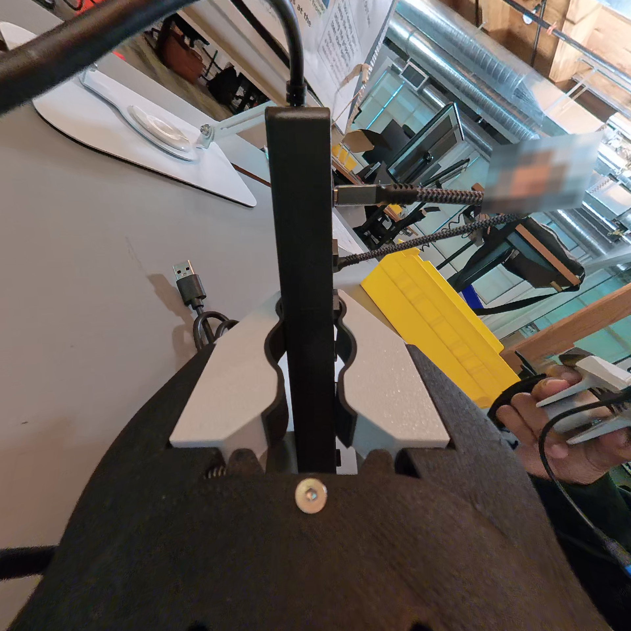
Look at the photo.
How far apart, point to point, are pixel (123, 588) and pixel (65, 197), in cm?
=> They're about 22.0 cm apart.
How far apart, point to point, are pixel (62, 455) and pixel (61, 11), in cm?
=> They're about 369.1 cm apart.
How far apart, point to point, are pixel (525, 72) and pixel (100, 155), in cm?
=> They're about 553.3 cm apart.
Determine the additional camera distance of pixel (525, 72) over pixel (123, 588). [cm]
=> Depth difference is 355.3 cm.
